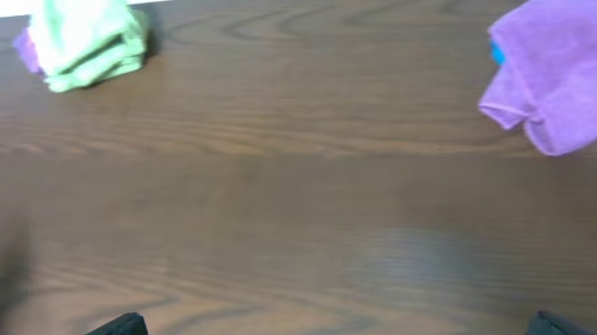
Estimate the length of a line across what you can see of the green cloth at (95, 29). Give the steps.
Physical size ≈ 16.6 cm
Edge pixels: (35, 49), (143, 14)
Apparent size = √((143 - 35)² + (49 - 14)²) = 114 px
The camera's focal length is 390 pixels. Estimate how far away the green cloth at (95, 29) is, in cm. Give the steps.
Depth = focal length × physical size / apparent size = 390 × 16.6 / 114 = 56.8 cm
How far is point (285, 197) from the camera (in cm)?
41.7
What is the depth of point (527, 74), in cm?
39.1
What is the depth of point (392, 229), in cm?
37.4
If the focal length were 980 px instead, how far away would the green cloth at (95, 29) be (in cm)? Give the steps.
Depth = focal length × physical size / apparent size = 980 × 16.6 / 114 = 142.7 cm
